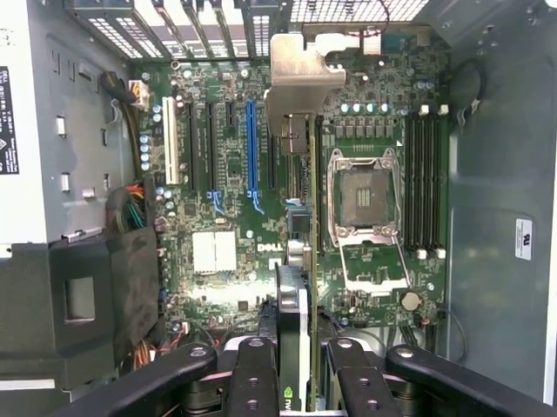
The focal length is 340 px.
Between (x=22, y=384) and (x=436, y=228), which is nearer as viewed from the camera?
(x=22, y=384)

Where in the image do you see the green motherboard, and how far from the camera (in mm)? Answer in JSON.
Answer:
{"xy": [226, 174], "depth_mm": 356}

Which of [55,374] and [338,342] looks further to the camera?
[55,374]

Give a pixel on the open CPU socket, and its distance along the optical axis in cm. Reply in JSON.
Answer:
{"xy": [366, 195], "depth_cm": 36.0}

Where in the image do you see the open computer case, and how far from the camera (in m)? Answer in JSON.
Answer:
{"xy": [496, 174], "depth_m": 0.284}

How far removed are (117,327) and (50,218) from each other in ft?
0.313

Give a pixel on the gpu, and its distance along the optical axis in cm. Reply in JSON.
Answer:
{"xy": [297, 294], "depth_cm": 13.3}

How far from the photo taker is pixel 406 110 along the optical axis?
13.83 inches

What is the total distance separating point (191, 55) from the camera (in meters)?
0.332

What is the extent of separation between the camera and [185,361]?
0.304 ft

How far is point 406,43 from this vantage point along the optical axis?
344mm

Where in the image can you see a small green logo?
(288,392)

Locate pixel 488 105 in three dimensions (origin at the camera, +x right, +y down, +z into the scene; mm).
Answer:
(182, -93, 293)

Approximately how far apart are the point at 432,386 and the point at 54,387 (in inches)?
9.88

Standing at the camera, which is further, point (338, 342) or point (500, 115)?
point (500, 115)

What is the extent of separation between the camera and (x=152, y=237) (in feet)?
1.077

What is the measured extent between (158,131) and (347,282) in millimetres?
240

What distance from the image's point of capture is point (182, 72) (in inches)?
13.61

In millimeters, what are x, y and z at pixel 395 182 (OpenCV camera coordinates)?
(124, -31, 360)

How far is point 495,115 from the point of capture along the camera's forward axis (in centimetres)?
28.3

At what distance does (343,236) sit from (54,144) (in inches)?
10.35

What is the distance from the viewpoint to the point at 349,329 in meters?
0.376
